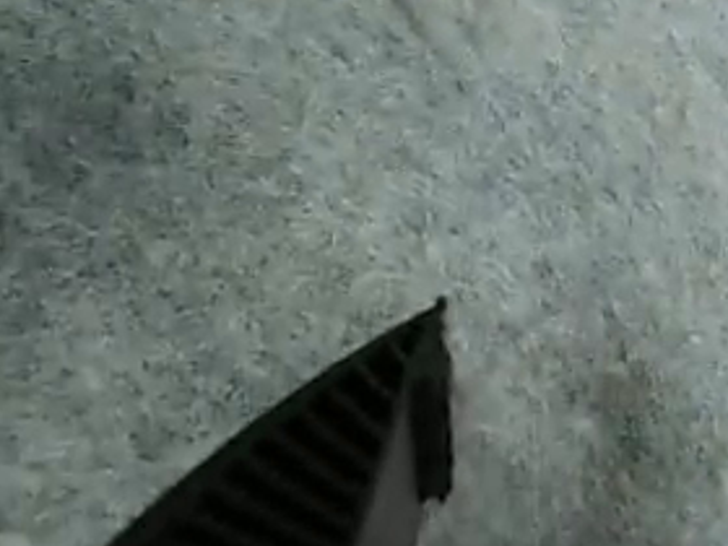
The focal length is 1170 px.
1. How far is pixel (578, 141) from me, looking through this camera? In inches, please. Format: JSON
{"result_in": 12}
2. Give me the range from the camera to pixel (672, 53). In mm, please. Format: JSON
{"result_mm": 370}
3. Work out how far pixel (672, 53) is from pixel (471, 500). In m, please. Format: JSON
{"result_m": 0.20}
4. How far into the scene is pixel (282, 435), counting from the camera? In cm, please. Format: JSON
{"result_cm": 11}
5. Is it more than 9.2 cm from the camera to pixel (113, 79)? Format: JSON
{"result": true}
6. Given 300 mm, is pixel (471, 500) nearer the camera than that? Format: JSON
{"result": true}
